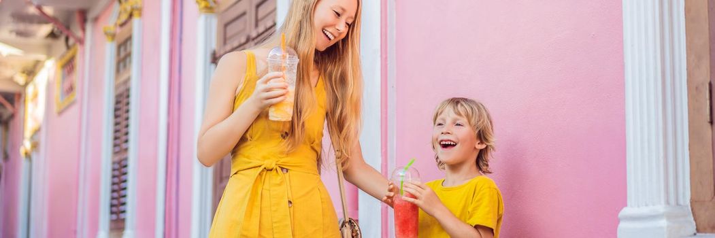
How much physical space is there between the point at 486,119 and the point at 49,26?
31.0 feet

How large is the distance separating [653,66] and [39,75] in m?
12.8

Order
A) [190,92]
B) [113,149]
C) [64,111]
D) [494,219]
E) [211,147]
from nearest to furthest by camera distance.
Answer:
[211,147], [494,219], [190,92], [113,149], [64,111]

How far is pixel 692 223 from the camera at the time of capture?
2.41 metres

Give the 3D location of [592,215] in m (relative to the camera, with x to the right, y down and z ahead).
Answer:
(0.68, 0.28, 2.62)

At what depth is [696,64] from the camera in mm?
2418

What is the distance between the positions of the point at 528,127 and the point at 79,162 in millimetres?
8168

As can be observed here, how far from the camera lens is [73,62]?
1127cm

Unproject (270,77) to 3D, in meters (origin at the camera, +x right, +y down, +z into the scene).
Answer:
(-0.20, -0.10, 2.09)

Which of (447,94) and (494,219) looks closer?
(494,219)

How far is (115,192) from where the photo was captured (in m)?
9.01

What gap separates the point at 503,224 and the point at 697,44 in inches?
35.4

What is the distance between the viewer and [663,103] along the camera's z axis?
239 cm

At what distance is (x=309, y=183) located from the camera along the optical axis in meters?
2.27

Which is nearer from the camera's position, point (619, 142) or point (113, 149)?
point (619, 142)

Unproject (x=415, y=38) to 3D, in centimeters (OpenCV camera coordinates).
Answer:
(24, -33, 372)

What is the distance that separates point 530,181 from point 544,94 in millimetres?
280

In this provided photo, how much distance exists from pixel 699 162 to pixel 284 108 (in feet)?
3.68

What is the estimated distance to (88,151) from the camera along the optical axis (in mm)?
10055

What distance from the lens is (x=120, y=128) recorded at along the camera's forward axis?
29.1 feet

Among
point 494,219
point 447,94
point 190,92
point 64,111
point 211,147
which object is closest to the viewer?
point 211,147

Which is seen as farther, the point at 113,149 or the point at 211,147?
the point at 113,149

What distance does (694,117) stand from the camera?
2.41m
